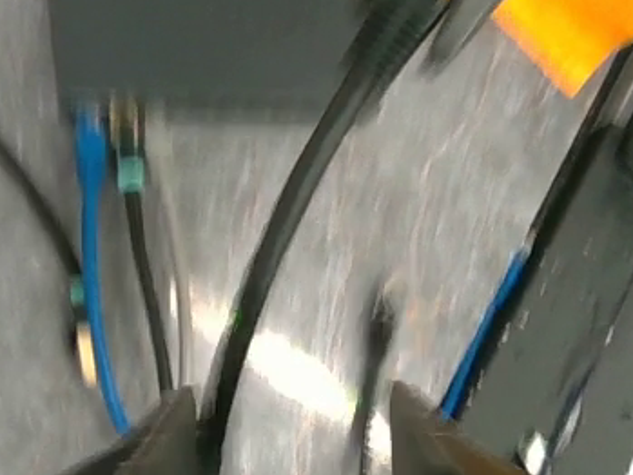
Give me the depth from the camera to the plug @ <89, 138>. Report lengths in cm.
32.1 centimeters.
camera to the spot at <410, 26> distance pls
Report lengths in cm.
14.8 centimeters.
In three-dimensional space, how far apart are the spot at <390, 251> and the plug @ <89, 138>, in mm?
165 millimeters.
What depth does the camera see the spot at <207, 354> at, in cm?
33.8 centimeters.
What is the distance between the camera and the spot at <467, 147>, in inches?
16.6 inches.
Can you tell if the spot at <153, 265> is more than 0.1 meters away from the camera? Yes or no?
Yes.
